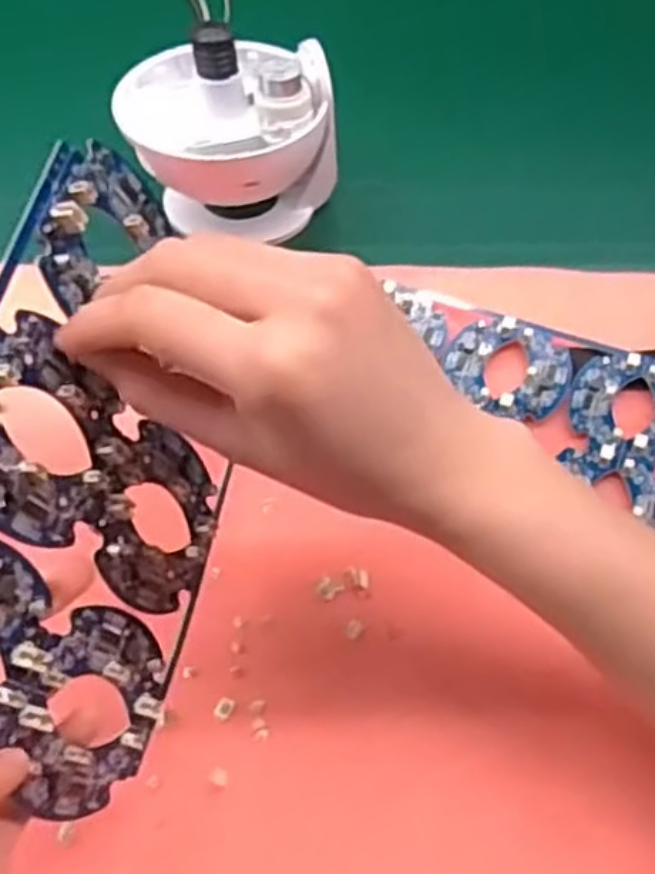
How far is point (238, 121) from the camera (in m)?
0.473
